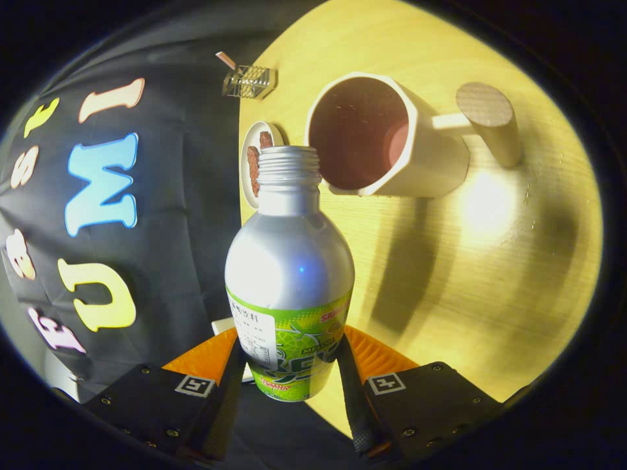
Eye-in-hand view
[INFO] pixel (275, 305)-pixel (132, 240) closer to camera: pixel (275, 305)
[INFO] closer: pixel (428, 115) or pixel (159, 211): pixel (428, 115)
[INFO] pixel (181, 170) camera range: 0.567 meters
[INFO] pixel (449, 317) depth (from camera): 0.174 meters
[INFO] estimated depth of pixel (137, 340): 0.483 meters
[INFO] pixel (181, 170) → pixel (159, 211) length: 0.168 meters
